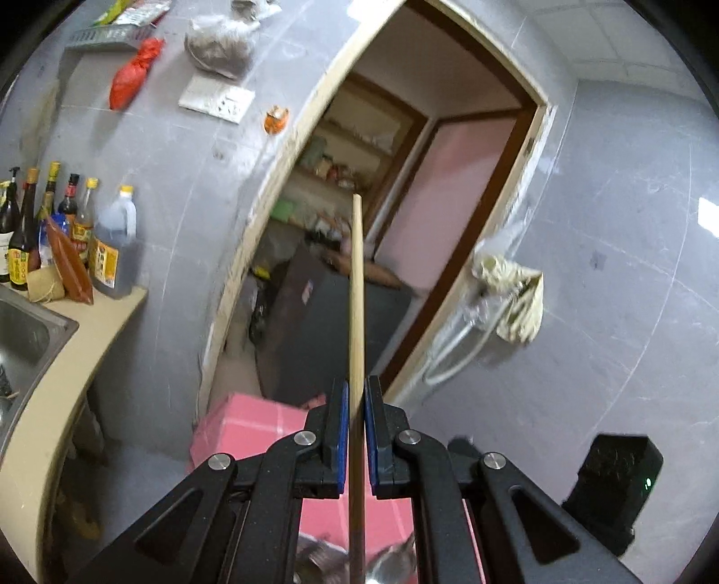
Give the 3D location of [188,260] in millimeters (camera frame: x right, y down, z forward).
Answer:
(-419, -131, 594)

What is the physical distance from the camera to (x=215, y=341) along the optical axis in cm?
72.9

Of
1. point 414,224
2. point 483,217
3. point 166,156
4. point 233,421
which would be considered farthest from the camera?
point 414,224

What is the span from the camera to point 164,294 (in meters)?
0.603

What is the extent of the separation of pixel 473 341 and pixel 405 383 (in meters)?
0.321

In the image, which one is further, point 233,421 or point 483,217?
point 483,217

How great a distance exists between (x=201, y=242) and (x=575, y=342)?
106.4 centimetres

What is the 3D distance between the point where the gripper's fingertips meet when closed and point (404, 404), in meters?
1.052

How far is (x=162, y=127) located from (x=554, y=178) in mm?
1276

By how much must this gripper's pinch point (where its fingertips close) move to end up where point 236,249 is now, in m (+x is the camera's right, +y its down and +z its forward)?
(-0.296, -0.192, 0.503)

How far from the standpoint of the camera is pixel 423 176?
1.653 meters

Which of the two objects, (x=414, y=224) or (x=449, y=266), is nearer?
(x=449, y=266)

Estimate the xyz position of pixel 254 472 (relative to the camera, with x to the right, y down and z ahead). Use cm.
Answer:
(-3.0, 4.8, 6.9)

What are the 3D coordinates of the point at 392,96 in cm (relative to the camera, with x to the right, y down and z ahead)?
(26.1, -153.9, 151.7)

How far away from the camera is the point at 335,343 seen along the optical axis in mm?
1318

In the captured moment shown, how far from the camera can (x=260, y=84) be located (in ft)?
1.467

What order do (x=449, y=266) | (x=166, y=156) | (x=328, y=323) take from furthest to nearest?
(x=328, y=323), (x=449, y=266), (x=166, y=156)

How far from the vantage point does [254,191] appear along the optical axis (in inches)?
22.86

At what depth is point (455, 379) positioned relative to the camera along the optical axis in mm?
1002

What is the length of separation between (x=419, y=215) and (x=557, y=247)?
968 millimetres

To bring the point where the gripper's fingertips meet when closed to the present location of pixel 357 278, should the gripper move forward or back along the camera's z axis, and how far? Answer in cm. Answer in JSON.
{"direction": "forward", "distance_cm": 3.0}

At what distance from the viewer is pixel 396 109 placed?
163.5 centimetres

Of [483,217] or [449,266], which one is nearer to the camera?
[483,217]

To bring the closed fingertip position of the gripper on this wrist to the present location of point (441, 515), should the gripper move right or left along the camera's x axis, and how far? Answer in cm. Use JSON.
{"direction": "right", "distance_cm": 2.0}

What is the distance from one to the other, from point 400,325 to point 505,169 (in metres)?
0.916

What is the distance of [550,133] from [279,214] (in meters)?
1.604

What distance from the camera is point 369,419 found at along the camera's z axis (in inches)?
3.89
